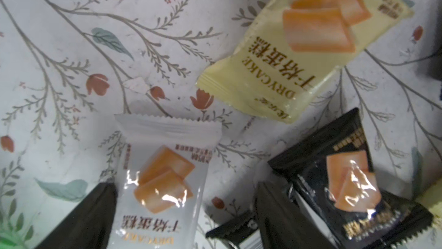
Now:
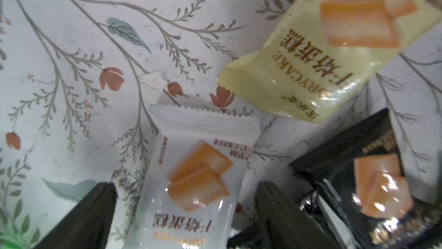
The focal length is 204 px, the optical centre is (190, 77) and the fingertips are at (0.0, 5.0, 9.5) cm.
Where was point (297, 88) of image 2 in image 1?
[267, 91]
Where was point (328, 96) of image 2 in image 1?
[295, 97]
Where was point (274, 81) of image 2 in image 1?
[247, 84]
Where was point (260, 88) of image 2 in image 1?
[235, 90]
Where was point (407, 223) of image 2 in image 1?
[377, 216]
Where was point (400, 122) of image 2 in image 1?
[373, 120]
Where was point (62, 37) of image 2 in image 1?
[51, 47]
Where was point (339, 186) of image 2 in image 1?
[313, 182]
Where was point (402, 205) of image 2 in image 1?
[372, 199]
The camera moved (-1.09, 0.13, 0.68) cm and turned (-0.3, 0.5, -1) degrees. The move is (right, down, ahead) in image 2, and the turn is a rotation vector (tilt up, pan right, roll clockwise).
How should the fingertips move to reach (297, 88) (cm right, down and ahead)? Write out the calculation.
Match in image 1: (267, 91)
Lens distortion: small
Corrected for the turn = (267, 91) rotated by (0.3, -0.5, 1) degrees = (265, 91)
Parallax in x = 265 - 297 = -32 px
Pixels from centre = 265 - 190 = 75 px
Depth = (focal length * move right - pixels from centre * move ahead) / parallax = (204 * (-1.09) - 75 * 0.68) / (-32) = (-222.36 - 51) / (-32) = -273.36 / (-32) = 8.5 cm
Right of the camera = (x - centre x) * depth / focal length = (297 - 190) * 8.5 / 204 = 4.5 cm
Down from the camera = (y - centre y) * depth / focal length = (88 - 77) * 8.5 / 204 = 0.5 cm
From the fingertips = (right, down, depth) - fingertips = (4.5, 0.5, 8.5) - (0.0, 5.0, 9.5) = (4.5, -4.5, -1.0) cm
Would closing now pinch that exact spot? no
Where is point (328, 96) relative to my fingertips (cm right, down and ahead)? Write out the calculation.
Match in image 1: (295, 97)
Lens distortion: small
Corrected for the turn = (295, 97) rotated by (0.3, -0.5, 1) degrees = (292, 98)
Parallax in x = 292 - 328 = -36 px
Pixels from centre = 292 - 190 = 102 px
Depth = (focal length * move right - pixels from centre * move ahead) / parallax = (204 * (-1.09) - 102 * 0.68) / (-36) = (-222.36 - 69.36) / (-36) = -291.72 / (-36) = 8.1 cm
Right of the camera = (x - centre x) * depth / focal length = (328 - 190) * 8.1 / 204 = 5.5 cm
Down from the camera = (y - centre y) * depth / focal length = (96 - 77) * 8.1 / 204 = 0.8 cm
From the fingertips = (right, down, depth) - fingertips = (5.5, 0.8, 8.1) - (0.0, 5.0, 9.5) = (5.5, -4.2, -1.4) cm
Would closing now pinch that exact spot? no
